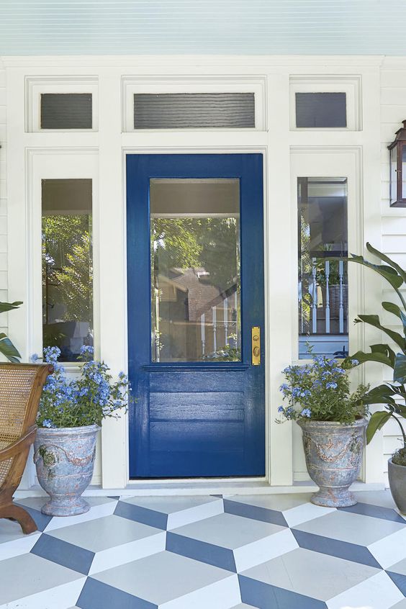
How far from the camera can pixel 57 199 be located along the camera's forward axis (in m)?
3.92

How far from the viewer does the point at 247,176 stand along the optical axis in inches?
154

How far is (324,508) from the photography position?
3.48 metres

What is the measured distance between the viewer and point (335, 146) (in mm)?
3881

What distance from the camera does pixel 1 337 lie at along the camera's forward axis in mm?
3611

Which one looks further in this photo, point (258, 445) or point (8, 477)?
point (258, 445)

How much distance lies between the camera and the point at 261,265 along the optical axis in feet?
12.9

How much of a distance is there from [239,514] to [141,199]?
6.69 ft

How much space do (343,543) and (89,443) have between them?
148 cm

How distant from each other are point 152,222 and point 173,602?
2.33 m

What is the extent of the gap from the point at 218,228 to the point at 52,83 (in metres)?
1.43

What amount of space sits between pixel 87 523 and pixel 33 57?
283cm

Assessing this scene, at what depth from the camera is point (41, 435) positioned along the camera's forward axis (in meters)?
3.38

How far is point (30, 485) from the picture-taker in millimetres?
3826

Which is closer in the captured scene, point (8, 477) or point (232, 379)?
point (8, 477)

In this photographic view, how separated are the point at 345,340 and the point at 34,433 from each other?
2.03m

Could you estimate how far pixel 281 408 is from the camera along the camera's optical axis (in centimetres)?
366

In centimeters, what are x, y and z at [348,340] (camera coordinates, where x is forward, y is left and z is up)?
(393, -95, -24)

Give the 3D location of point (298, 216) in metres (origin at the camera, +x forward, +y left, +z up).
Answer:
(3.94, -0.63, 0.58)

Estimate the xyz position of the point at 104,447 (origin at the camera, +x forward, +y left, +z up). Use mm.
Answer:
(3809, 626, -910)
